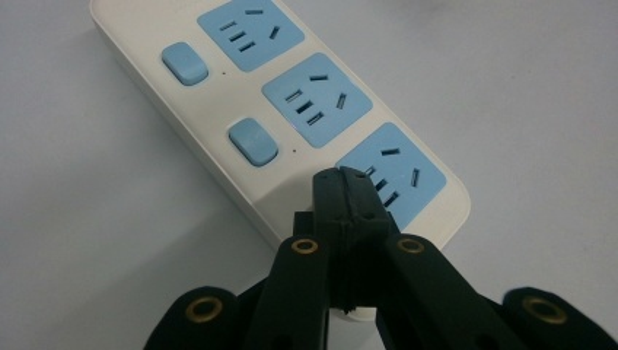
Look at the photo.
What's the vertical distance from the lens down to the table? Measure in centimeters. 13.6
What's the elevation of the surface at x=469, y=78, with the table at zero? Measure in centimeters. 0.0
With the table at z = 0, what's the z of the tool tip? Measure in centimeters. 3.0
